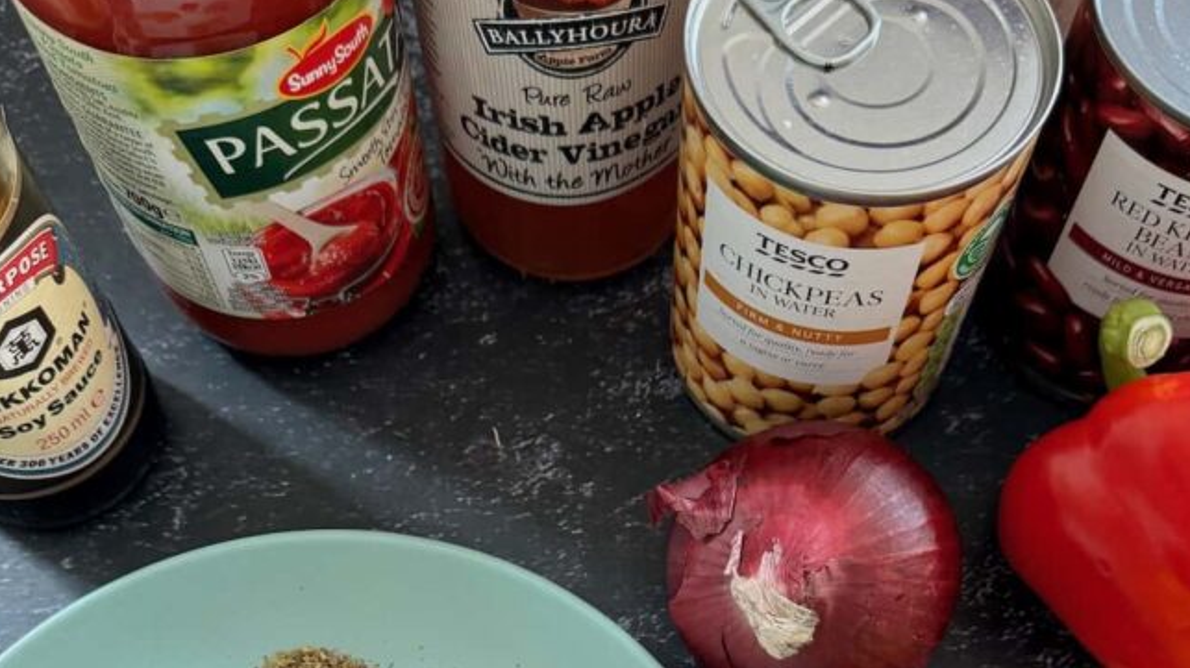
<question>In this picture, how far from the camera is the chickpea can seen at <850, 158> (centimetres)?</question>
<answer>That's 44.5 centimetres.</answer>
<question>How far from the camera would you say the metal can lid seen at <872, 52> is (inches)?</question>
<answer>The depth is 17.9 inches.</answer>
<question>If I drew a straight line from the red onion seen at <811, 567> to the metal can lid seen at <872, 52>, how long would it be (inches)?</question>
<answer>Roughly 4.3 inches.</answer>
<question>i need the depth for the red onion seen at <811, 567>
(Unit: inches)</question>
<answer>18.8 inches or so.</answer>
